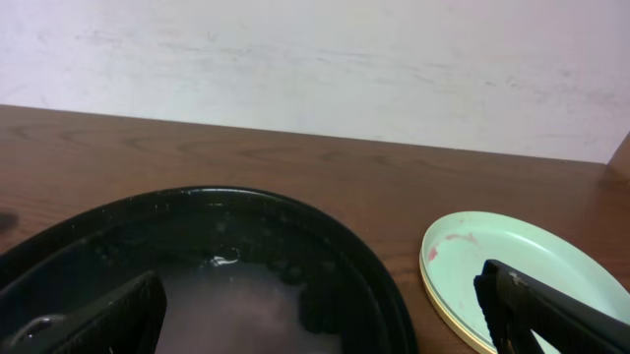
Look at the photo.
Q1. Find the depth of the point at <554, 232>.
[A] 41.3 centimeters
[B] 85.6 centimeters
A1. A

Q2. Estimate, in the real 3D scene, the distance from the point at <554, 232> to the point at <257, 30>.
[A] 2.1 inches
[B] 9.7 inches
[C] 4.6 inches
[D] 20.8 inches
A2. D

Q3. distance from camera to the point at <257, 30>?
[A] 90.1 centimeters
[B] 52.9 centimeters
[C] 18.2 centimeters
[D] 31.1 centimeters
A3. B

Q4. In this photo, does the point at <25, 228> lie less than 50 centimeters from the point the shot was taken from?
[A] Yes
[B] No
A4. A

